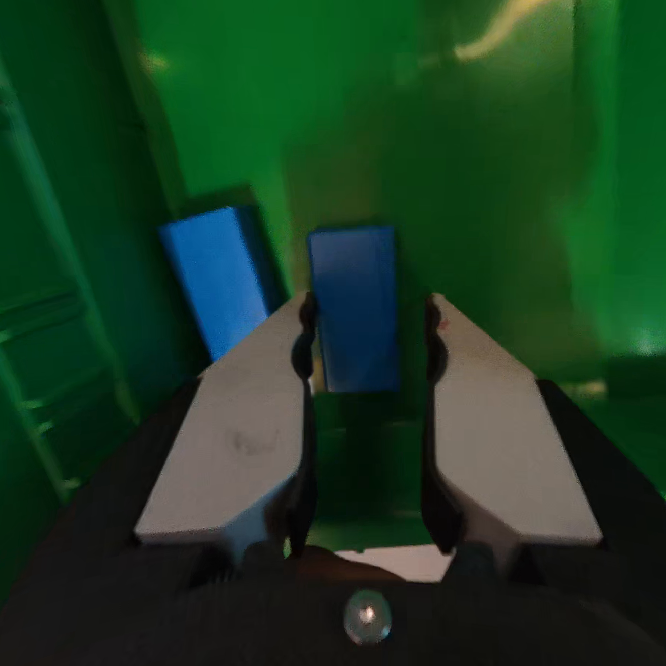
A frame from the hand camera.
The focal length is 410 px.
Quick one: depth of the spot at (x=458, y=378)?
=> approx. 9.1 cm
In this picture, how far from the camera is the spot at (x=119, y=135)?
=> approx. 13.8 cm
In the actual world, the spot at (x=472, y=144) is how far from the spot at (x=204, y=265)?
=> approx. 10.1 cm
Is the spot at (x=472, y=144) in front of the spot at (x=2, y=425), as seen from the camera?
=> no
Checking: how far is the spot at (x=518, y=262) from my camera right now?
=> approx. 14.4 cm
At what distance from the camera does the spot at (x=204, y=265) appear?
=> approx. 14.7 cm
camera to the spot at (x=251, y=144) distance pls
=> approx. 14.6 cm
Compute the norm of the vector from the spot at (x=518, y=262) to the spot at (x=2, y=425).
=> approx. 15.6 cm
